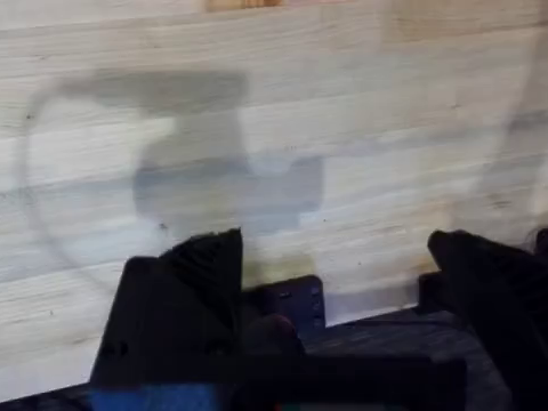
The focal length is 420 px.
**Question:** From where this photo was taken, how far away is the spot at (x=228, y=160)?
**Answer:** 16.9 in

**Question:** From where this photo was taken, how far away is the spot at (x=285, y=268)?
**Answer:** 18.7 in

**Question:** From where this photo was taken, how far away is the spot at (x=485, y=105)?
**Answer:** 19.6 in

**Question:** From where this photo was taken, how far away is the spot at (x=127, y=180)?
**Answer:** 16.0 in

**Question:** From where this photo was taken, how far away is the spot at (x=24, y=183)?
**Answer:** 15.0 in

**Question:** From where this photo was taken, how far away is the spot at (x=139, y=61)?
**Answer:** 15.2 in

